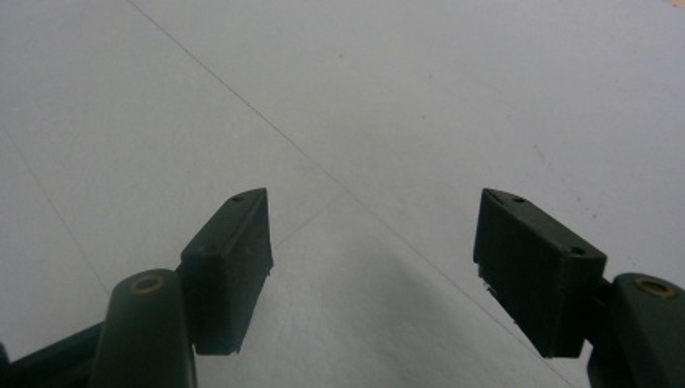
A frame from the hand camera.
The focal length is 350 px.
Estimate depth: pixel (501, 92). (in centimetres)
Answer:
19.6 cm.
Estimate depth: pixel (519, 244). (in centimetres)
Answer:
8.0 cm.
Estimate depth: pixel (257, 359). (in centimetres)
Answer:
11.5 cm.
Estimate depth: pixel (348, 160). (in centimetres)
Answer:
16.3 cm.
Estimate depth: pixel (388, 362). (in centimetres)
Answer:
11.7 cm.
